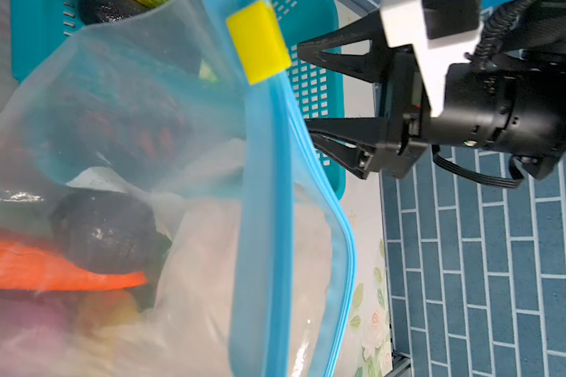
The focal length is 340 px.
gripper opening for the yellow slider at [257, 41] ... 11 millimetres
